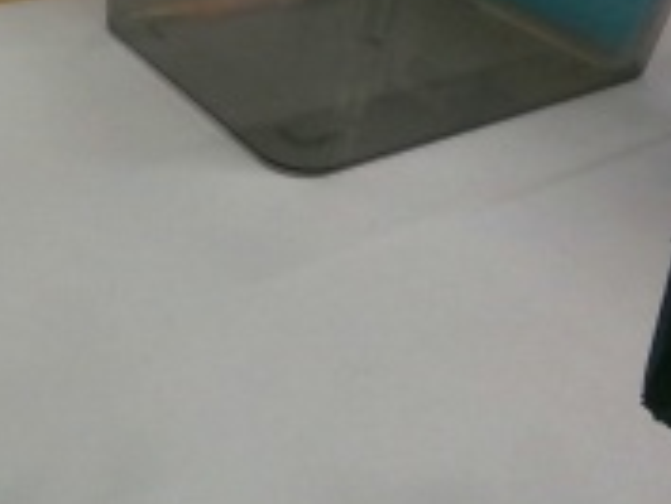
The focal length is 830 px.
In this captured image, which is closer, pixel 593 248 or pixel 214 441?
pixel 214 441

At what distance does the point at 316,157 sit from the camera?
31.1 centimetres

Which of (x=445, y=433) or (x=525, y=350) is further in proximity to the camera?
(x=525, y=350)

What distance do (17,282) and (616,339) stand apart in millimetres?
185

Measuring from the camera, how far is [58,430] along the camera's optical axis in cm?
20.5

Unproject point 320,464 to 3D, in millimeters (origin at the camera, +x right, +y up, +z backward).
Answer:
(-5, -54, -215)

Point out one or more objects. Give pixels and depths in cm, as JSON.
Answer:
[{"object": "box", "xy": [312, 43], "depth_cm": 28.1}]

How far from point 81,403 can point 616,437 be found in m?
0.144

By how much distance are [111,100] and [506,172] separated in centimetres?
16.3

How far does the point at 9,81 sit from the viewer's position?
337mm

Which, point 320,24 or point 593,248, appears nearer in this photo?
point 320,24

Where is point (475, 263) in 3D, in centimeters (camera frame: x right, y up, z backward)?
(4.5, -0.3, -29.2)

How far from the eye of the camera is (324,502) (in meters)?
0.206

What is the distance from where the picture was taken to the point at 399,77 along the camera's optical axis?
1.018 feet

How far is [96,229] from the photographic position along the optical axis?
27.1cm

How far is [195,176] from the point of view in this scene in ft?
0.997

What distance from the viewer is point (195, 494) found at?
0.657 ft

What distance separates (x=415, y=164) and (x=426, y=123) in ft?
0.057
